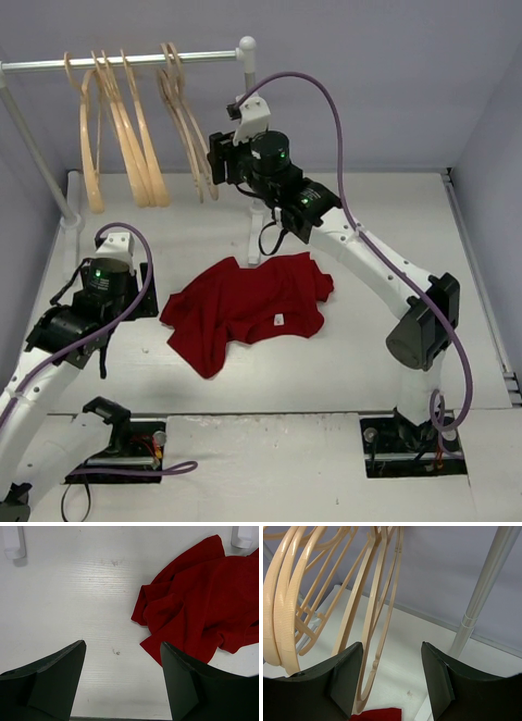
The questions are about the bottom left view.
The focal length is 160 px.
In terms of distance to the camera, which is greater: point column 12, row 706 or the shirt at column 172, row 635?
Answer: The more distant is the shirt at column 172, row 635.
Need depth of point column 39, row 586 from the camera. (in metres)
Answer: It's about 0.331 m away.
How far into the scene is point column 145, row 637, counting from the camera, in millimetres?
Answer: Somewhere near 333 mm.
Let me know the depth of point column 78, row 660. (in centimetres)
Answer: Close to 13.2 cm.
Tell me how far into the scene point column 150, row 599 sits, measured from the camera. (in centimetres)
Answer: It's 30.8 cm away.
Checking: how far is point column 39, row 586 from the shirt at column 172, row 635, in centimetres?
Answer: My estimate is 29.1 cm.
